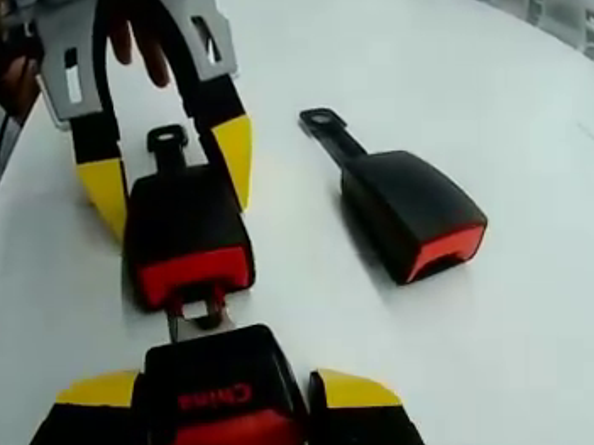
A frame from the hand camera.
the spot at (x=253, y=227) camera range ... 7 inches
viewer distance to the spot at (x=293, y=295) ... 6 inches
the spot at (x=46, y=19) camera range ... 5 inches
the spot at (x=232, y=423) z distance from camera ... 4 inches
